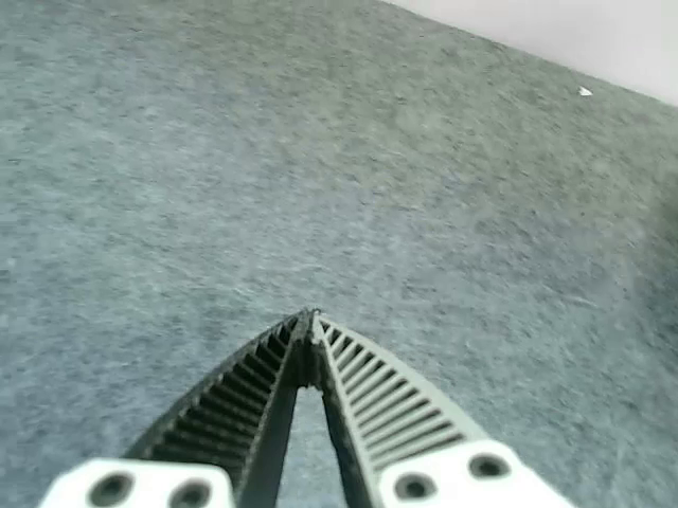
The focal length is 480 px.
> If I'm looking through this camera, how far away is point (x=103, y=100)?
0.263 metres
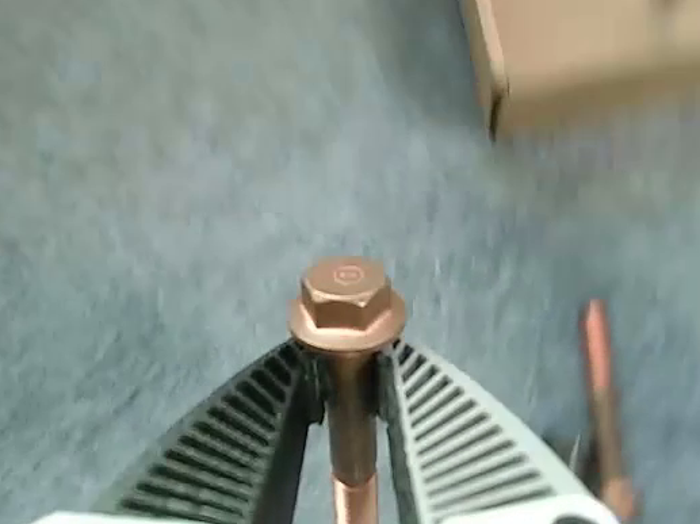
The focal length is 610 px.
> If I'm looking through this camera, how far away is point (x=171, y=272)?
0.274 metres
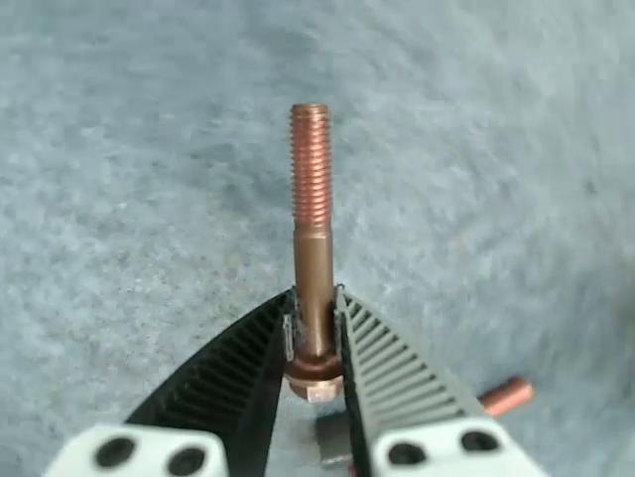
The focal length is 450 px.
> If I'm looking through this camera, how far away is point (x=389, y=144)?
0.144 metres
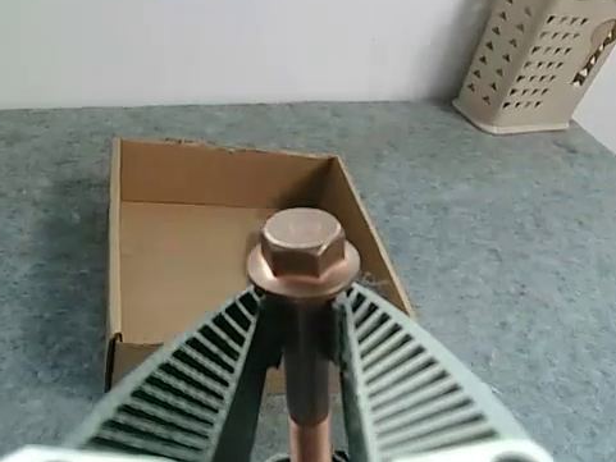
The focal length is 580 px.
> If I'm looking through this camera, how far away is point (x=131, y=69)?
0.454 metres
